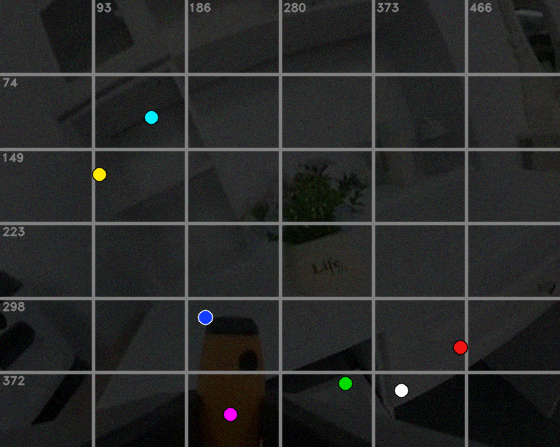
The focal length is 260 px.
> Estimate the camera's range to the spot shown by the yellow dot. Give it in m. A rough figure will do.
0.53 metres
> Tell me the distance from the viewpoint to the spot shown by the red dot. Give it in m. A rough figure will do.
0.32 metres
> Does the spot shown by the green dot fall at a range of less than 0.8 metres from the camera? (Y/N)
Y
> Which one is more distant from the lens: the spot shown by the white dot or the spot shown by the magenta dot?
the spot shown by the white dot
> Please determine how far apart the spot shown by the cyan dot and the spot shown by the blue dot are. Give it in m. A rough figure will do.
0.64 metres
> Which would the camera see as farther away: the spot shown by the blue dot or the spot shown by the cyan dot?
the spot shown by the cyan dot
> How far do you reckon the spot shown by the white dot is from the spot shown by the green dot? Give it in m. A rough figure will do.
0.08 metres
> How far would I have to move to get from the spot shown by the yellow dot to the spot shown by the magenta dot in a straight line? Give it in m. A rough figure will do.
0.62 metres
